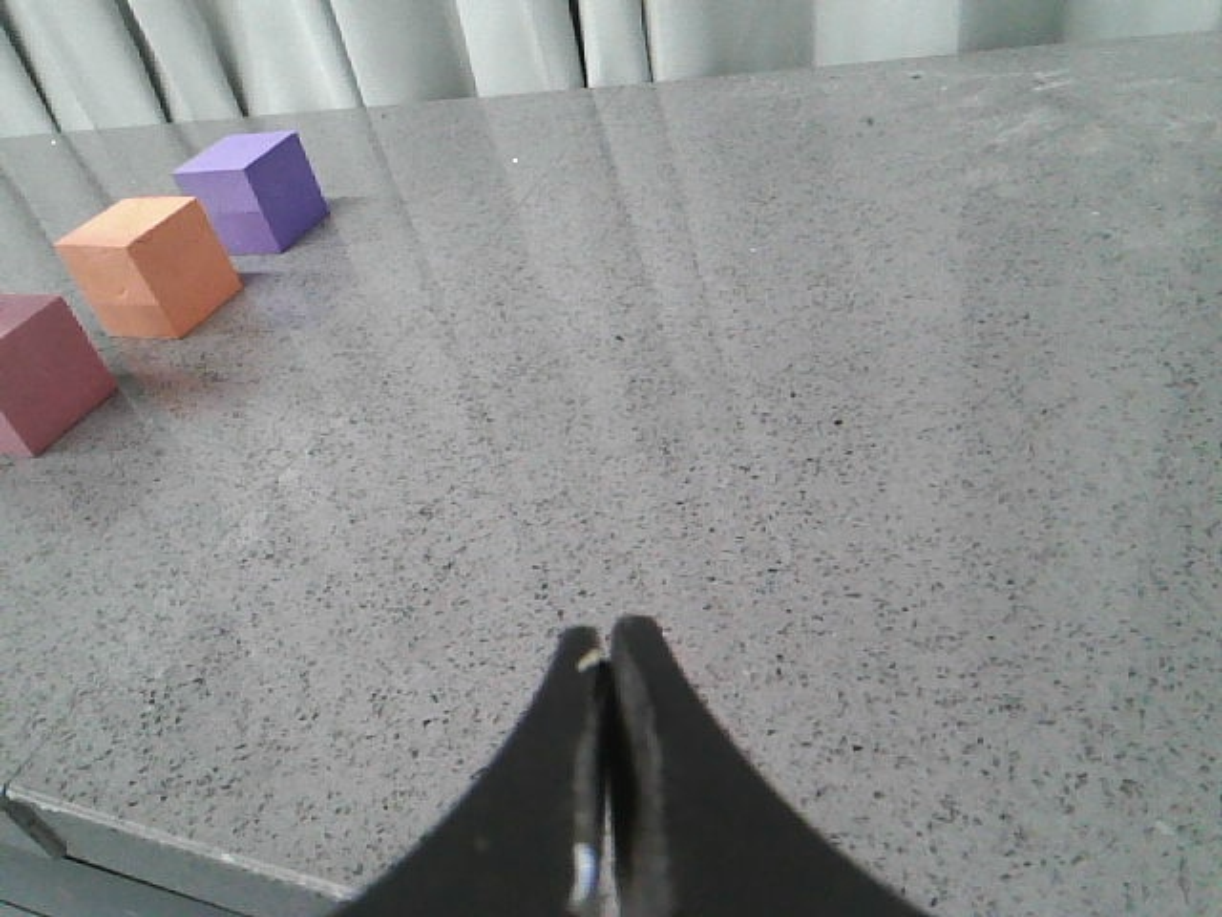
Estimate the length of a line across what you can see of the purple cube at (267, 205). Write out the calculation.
Physical span ≈ 9.0 cm
Opposite edges: (224, 137), (292, 244)
Span in pixels = √((292 − 224)² + (244 − 137)²) = 127 px
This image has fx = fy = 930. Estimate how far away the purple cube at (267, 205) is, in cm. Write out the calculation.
Distance from the camera = focal length × physical span ÷ span in pixels = 930 × 9.0 ÷ 127 = 65.9 cm
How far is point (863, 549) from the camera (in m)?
0.306
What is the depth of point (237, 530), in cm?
39.8
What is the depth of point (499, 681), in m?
0.298
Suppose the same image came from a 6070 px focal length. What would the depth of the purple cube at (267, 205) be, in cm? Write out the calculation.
Distance from the camera = focal length × physical span ÷ span in pixels = 6070 × 9.0 ÷ 127 = 430.2 cm
